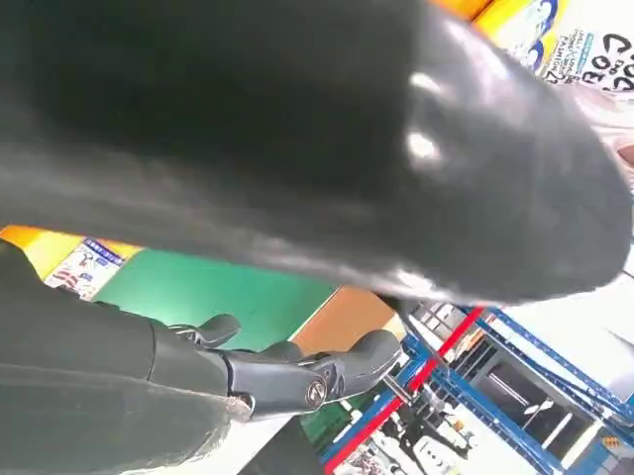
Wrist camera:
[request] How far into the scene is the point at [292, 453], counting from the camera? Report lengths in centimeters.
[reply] 179.2cm
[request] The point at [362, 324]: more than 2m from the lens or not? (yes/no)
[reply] No
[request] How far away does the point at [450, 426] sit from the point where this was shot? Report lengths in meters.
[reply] 3.294m
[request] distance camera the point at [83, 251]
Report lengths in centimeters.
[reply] 28.3cm
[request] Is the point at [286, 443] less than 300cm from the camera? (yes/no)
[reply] Yes
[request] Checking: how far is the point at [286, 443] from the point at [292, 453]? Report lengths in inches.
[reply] 1.8in
